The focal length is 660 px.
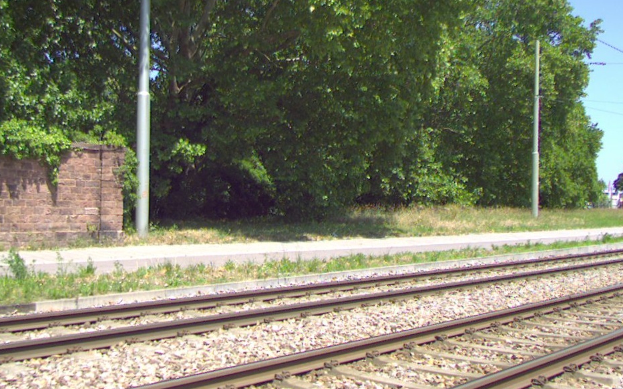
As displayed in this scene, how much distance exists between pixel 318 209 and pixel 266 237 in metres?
9.37

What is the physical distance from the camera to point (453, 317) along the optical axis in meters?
8.70

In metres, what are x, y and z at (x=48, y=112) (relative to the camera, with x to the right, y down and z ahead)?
(-6.14, -1.88, 14.81)

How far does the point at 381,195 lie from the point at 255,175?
11380 millimetres

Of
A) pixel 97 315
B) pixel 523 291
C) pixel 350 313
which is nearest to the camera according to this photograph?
pixel 97 315

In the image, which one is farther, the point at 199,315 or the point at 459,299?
the point at 459,299

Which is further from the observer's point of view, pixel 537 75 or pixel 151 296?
pixel 537 75

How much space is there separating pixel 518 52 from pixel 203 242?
1190 inches

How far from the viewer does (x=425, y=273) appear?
526 inches

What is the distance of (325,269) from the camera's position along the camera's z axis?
12.8m

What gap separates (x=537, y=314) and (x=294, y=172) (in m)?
14.5

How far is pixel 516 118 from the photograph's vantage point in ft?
153

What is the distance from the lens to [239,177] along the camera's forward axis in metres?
41.1

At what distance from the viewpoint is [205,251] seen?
14643 mm

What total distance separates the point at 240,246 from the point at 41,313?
882cm

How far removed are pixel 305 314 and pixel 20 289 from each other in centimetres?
381

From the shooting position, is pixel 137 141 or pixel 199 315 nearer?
pixel 199 315

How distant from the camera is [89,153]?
14889mm

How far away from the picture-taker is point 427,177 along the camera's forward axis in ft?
141

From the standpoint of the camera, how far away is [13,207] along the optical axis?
44.1ft

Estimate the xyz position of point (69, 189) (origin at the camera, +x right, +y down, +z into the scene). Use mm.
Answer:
(-5495, -104, 14487)

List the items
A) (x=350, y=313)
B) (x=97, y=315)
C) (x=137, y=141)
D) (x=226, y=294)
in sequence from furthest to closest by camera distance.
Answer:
(x=137, y=141) → (x=226, y=294) → (x=350, y=313) → (x=97, y=315)

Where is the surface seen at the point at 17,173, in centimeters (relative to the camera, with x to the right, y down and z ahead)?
(-634, -44, 1355)
